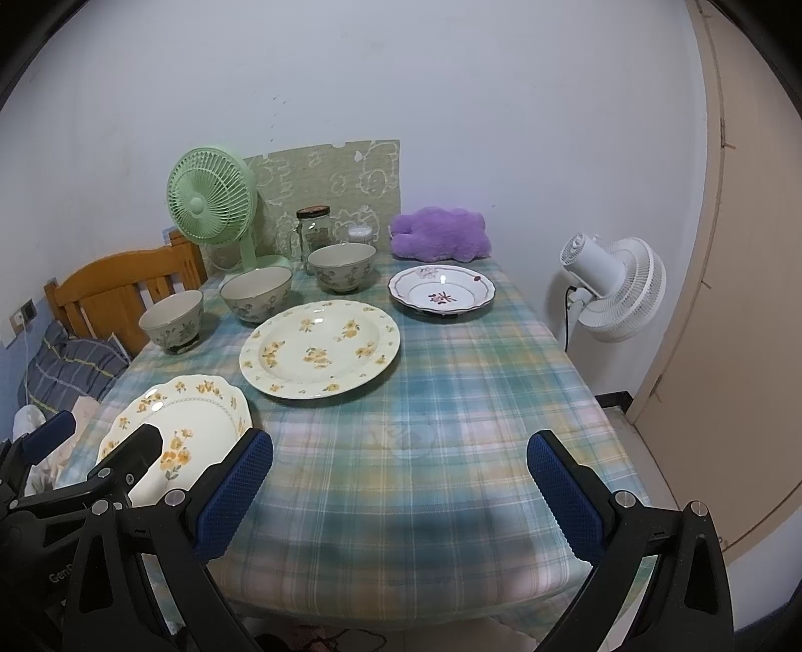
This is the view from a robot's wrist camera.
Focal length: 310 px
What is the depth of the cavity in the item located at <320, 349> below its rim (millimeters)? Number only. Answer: 27
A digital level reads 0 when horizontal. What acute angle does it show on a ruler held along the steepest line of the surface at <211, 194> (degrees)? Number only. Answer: 89
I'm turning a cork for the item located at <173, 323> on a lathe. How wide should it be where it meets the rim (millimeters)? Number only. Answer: 115
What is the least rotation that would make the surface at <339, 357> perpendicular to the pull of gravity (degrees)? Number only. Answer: 4
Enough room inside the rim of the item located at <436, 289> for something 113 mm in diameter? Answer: yes
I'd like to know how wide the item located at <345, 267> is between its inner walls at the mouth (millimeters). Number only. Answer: 114
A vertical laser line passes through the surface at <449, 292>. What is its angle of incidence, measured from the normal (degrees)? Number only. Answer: 6
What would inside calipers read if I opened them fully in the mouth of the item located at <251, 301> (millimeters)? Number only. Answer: 115
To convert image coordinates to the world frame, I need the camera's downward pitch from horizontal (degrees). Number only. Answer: 32
